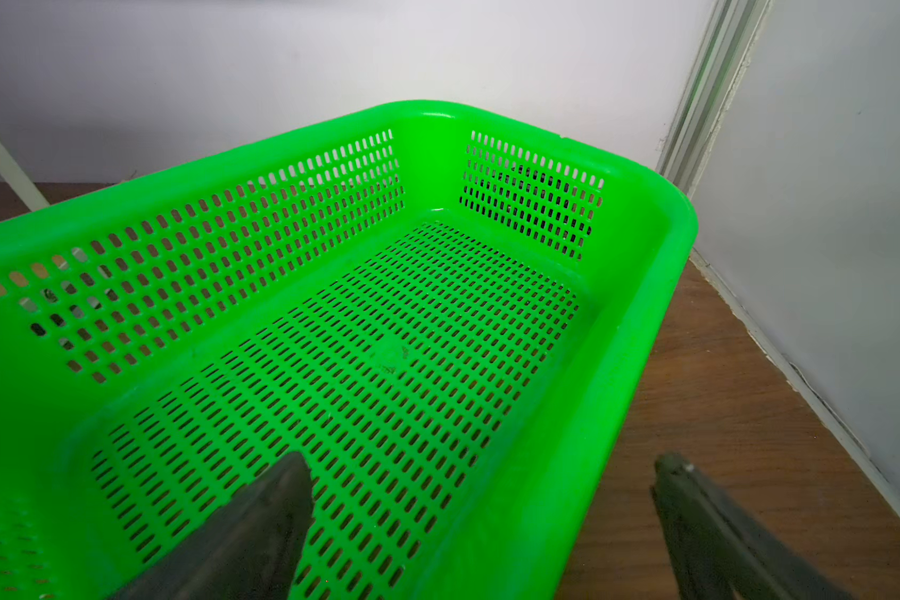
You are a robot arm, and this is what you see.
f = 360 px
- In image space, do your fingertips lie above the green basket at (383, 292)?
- No.
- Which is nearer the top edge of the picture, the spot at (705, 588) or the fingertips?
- The fingertips are closer to the top edge than the spot at (705, 588).
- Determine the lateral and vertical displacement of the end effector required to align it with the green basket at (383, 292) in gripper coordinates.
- The alignment correction needed for the green basket at (383, 292) in the gripper frame is 77 millimetres left and 49 millimetres down.
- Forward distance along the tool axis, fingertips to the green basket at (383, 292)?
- That'd be 179 millimetres.
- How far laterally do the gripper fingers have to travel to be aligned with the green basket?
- 77 millimetres left to line up with the green basket.
